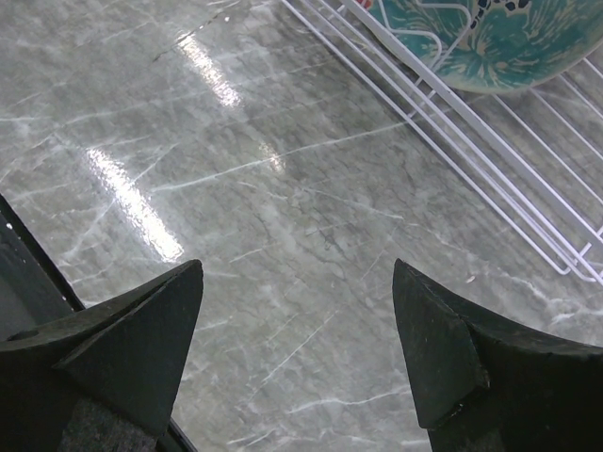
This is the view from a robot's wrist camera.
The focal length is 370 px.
As for pixel [170, 23] and pixel [27, 338], the farther away is pixel [170, 23].
The distance from the camera to pixel [559, 78] is 35.5 cm.
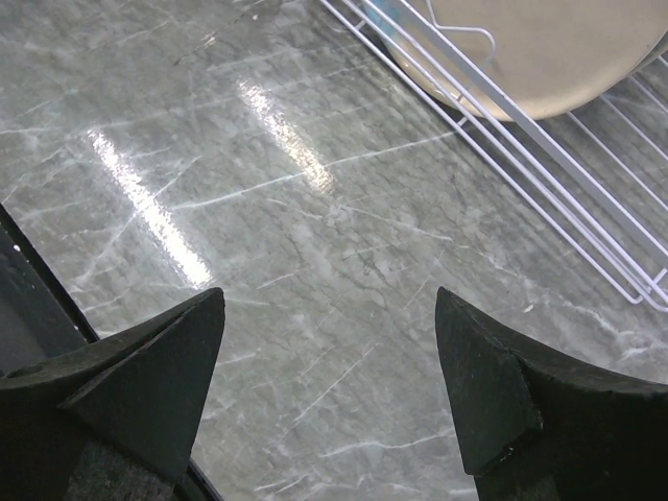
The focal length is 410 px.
As for pixel [448, 381] and pixel [193, 200], the farther away is pixel [193, 200].
The distance from the camera to pixel [593, 270] is 33.2 cm.
